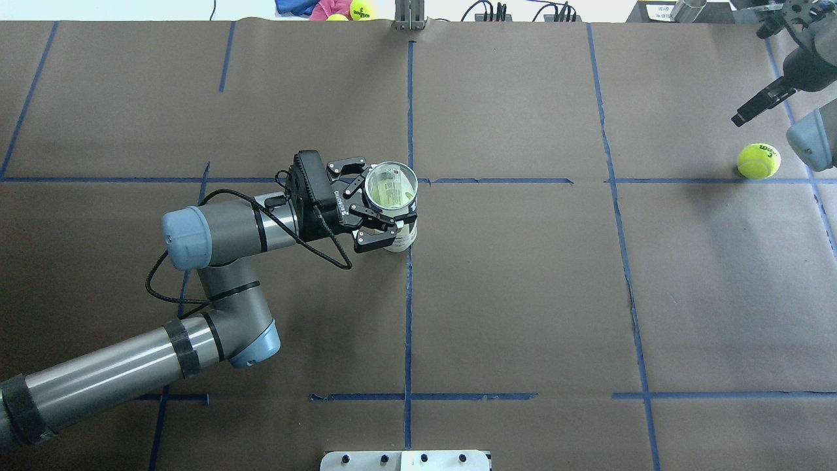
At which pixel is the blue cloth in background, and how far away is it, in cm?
(284, 8), 117.5 cm
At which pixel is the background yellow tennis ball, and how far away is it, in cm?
(359, 10), 112.0 cm
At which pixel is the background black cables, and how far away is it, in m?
(501, 14), 1.105 m
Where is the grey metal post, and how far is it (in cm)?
(409, 14), 99.1 cm
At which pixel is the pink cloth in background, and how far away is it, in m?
(325, 8), 1.157 m
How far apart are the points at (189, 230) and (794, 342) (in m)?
0.975
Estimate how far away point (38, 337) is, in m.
0.780
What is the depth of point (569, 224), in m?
0.865
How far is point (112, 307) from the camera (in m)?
0.797
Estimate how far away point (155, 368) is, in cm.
57.7
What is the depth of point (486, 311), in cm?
80.8
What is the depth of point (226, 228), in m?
0.556
